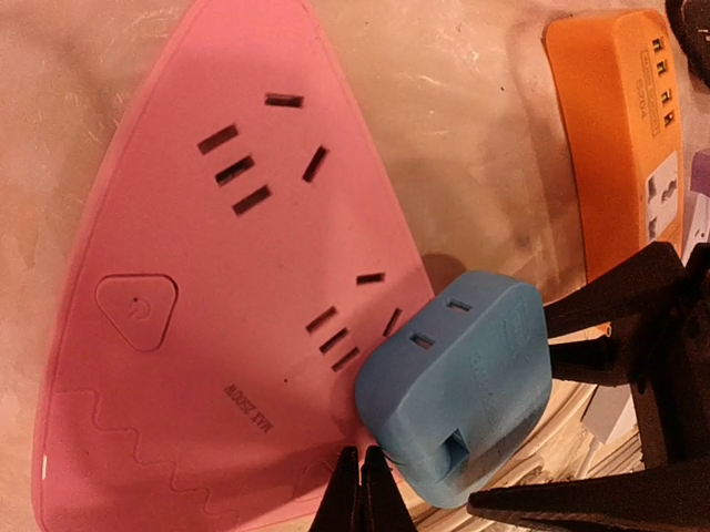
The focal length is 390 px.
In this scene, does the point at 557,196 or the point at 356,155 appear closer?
the point at 356,155

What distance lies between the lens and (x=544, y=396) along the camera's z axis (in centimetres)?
10.8

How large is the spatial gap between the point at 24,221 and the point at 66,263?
17 mm

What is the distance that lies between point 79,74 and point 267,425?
0.10 metres

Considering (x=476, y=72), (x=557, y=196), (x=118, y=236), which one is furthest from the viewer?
(x=557, y=196)

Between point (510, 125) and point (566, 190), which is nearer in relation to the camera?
point (510, 125)

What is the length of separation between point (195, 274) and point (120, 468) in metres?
0.04

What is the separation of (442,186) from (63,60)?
0.12 metres

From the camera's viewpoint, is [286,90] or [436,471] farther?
[436,471]

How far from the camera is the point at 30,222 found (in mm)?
78

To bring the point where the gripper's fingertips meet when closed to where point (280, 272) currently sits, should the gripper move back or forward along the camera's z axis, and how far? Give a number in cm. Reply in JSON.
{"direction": "back", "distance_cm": 2.3}

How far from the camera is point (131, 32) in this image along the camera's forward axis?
0.242 feet

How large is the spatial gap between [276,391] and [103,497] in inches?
1.82

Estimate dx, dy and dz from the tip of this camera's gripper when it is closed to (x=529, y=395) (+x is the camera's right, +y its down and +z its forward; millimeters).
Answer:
(50, -13, 9)

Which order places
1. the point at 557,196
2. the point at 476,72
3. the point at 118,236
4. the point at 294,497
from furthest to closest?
the point at 557,196, the point at 476,72, the point at 294,497, the point at 118,236

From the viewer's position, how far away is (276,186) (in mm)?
67

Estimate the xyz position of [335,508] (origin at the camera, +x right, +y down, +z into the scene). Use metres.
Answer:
(-0.004, 0.046, 0.065)

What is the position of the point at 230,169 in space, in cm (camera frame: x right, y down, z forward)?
(-2.1, -1.6, 6.2)

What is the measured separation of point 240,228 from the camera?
0.215 feet

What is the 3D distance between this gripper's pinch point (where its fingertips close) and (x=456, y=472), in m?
0.03

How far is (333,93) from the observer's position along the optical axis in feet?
0.22

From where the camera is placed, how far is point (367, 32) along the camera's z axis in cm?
9.6

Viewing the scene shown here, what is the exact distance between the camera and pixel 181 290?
0.06 meters

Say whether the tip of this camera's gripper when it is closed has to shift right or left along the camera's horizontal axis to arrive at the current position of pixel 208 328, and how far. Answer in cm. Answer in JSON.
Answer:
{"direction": "left", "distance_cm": 2.8}

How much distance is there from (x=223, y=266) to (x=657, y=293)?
121 mm

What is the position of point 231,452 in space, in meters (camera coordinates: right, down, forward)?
(-0.027, 0.040, 0.074)

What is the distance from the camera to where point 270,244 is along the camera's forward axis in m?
0.07
